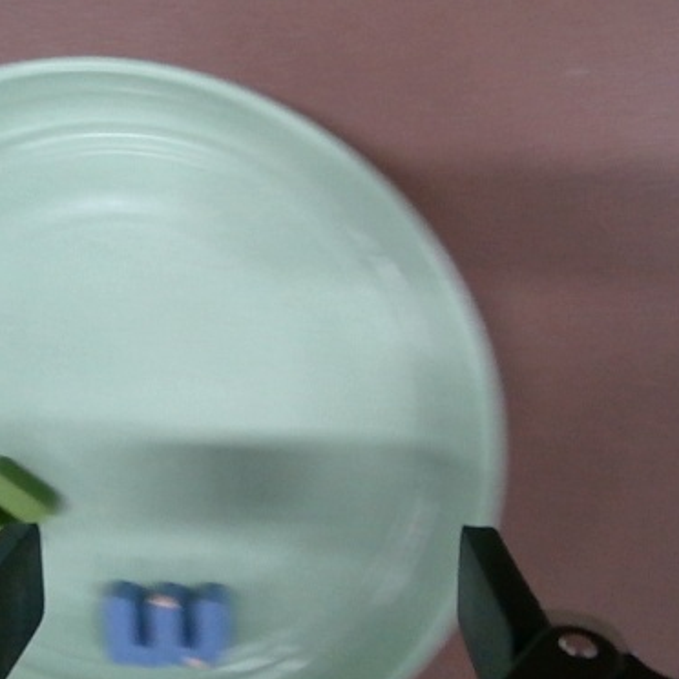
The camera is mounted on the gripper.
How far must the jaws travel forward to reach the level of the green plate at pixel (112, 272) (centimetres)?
Roughly 3.5 centimetres.

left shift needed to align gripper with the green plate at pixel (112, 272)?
Yes.

